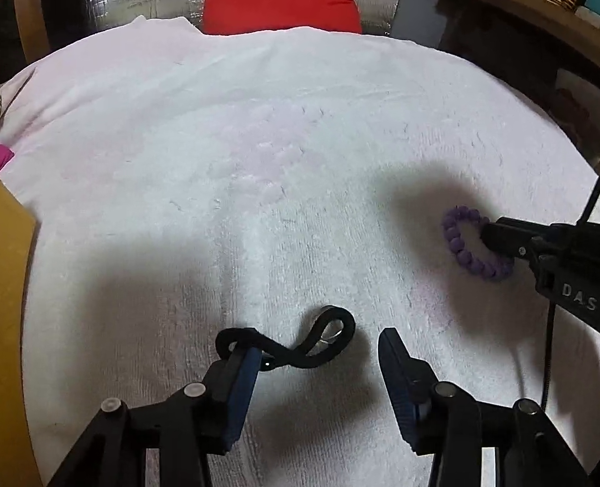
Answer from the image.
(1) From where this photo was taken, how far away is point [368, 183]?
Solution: Maybe 19.6 cm.
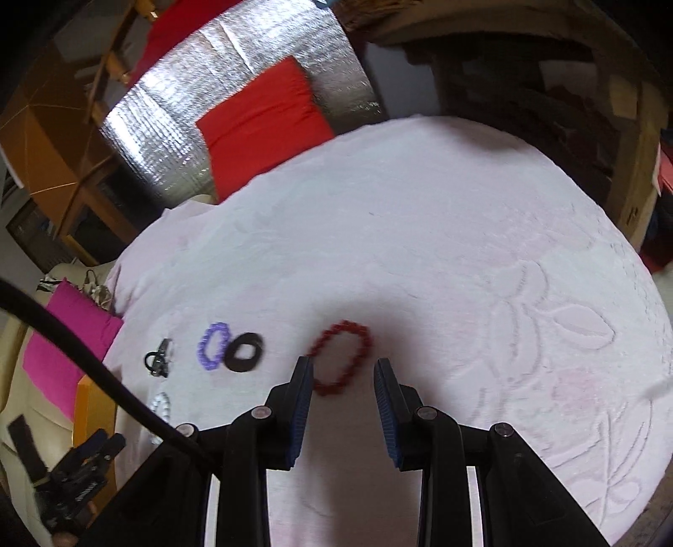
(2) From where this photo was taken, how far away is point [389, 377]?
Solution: Maybe 10.0 cm.
